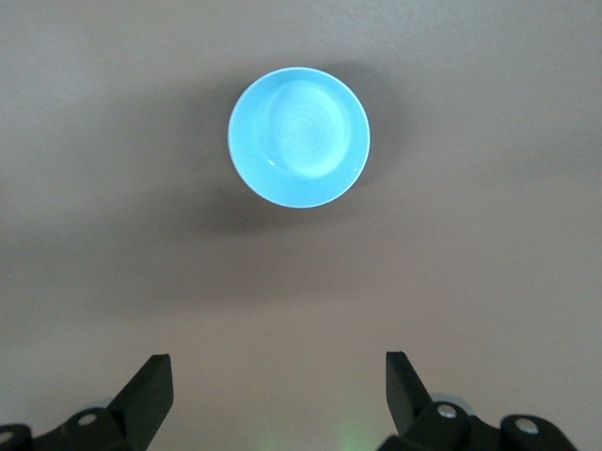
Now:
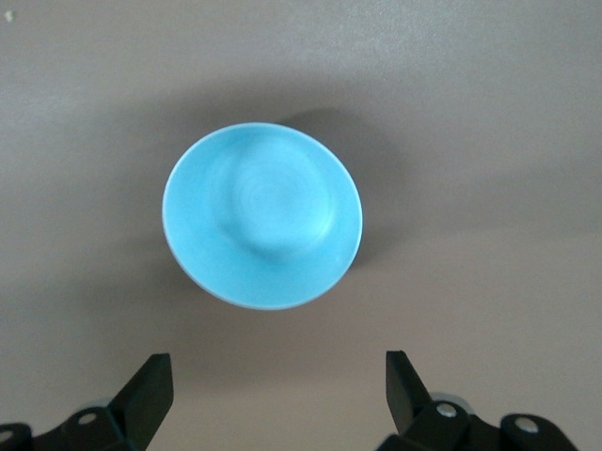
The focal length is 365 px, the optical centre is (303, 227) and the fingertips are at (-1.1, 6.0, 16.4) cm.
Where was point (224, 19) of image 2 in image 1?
out of view
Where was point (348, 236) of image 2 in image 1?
[358, 157]
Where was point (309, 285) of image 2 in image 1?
[327, 191]
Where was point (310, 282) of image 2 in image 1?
[328, 189]
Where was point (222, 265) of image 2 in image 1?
[265, 176]
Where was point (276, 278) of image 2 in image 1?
[303, 187]
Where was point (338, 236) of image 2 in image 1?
[350, 157]
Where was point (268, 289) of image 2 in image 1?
[296, 193]
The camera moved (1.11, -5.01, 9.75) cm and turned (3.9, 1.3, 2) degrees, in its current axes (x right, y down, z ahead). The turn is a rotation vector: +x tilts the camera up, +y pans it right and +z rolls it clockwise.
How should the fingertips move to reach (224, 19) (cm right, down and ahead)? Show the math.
Match in image 1: out of view, so can't triangulate
Depth by eye ≈ 21.8 cm
Right of the camera ≈ -4.8 cm
Down from the camera ≈ -12.6 cm
Offset = (right, down, depth) − fingertips = (-4.8, -12.6, 21.8) − (-1.1, 6.0, 16.4) = (-3.7, -18.6, 5.4) cm
Between the fingers? no
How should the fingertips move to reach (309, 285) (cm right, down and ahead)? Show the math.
Match in image 1: (327, 191)
Lens distortion: small
Without the rotation = (327, 191) rotated by (-3.9, -1.3, -2) degrees = (318, 215)
Parallax in y = 215 − 285 = -70 px
Pixels from centre = 215 − 227 = -12 px
Depth = (focal length × move down − pixels from centre × move ahead) ÷ parallax = (365 × (-5.01) − (-12) × 9.75) ÷ (-70) = (-1828.65 − (-117)) ÷ (-70) = -1711.65 ÷ (-70) = 24.5 cm
Right of the camera = (x − centre x) × depth ÷ focal length = (309 − 303) × 24.5 ÷ 365 = 0.4 cm
Down from the camera = (y − centre y) × depth ÷ focal length = (285 − 227) × 24.5 ÷ 365 = 3.9 cm
Offset = (right, down, depth) − fingertips = (0.4, 3.9, 24.5) − (-1.1, 6.0, 16.4) = (1.5, -2.1, 8.1) cm
Between the fingers? no
